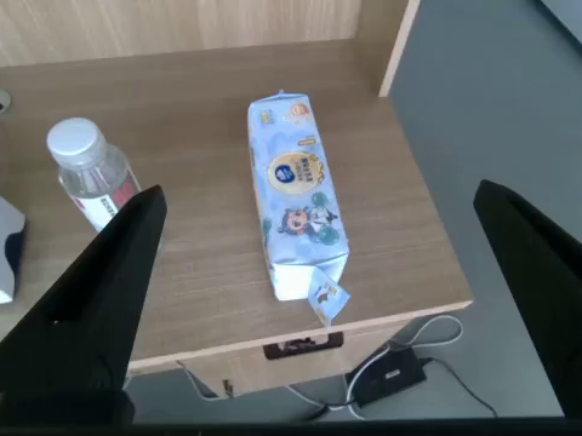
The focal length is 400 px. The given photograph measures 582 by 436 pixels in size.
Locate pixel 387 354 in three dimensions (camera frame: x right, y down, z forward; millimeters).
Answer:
(304, 430, 1247)

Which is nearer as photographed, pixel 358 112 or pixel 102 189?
pixel 102 189

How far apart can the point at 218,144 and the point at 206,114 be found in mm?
62

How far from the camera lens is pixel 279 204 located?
1.408ft

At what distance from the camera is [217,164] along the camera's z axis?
0.559 meters

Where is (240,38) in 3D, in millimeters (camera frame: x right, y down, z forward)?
(-84, -302, 659)

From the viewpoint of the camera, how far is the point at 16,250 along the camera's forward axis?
450 mm

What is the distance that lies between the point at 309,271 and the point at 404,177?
0.826 feet

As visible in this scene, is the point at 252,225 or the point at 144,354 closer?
the point at 144,354

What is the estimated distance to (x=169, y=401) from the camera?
102.7 cm

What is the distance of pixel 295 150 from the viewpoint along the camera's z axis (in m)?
0.472

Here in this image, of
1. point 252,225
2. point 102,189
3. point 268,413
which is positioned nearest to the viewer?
point 102,189

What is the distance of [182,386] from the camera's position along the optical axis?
1.049 metres

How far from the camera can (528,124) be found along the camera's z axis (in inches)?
63.79

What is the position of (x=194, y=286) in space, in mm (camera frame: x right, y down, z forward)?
(-114, 81, 468)

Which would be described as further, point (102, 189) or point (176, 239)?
point (176, 239)

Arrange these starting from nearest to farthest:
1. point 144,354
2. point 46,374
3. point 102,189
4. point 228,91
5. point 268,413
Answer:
1. point 46,374
2. point 102,189
3. point 144,354
4. point 228,91
5. point 268,413

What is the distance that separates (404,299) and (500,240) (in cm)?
37.9

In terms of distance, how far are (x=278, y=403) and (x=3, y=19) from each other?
107.5cm

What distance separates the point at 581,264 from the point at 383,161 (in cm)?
51.4

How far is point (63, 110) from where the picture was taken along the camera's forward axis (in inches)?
22.74

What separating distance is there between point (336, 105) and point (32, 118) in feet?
1.498

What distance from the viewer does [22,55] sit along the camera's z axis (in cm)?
58.5
